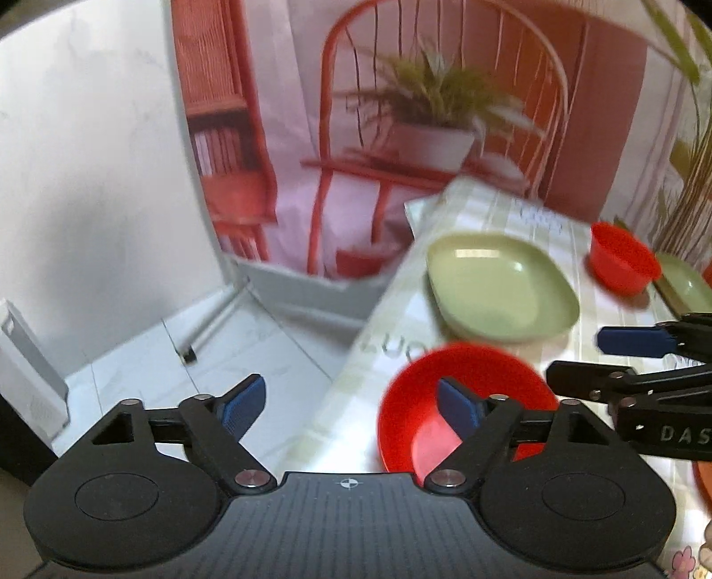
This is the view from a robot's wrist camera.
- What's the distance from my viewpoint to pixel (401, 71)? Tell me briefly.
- 43.7 cm or so.
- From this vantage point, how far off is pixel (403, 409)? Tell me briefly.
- Its depth is about 18.0 cm.
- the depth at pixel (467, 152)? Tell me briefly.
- 51.1 cm or so.
